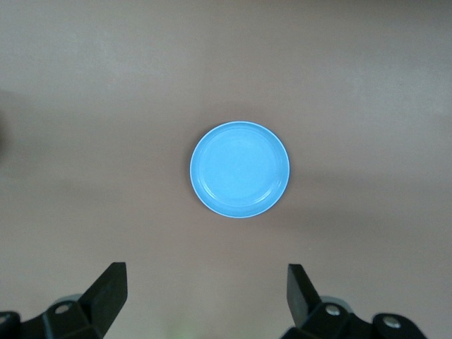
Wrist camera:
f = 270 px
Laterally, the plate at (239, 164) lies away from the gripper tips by 3.8 centimetres to the right.
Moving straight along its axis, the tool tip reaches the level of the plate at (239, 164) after 40.0 centimetres.
